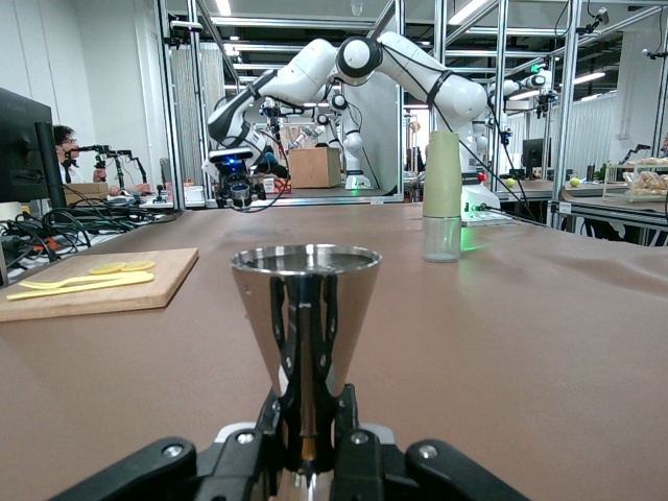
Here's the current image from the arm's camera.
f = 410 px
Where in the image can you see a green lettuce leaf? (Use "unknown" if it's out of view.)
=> unknown
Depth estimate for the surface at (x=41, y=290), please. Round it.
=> about 55 centimetres
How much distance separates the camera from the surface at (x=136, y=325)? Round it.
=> about 47 centimetres
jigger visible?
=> yes
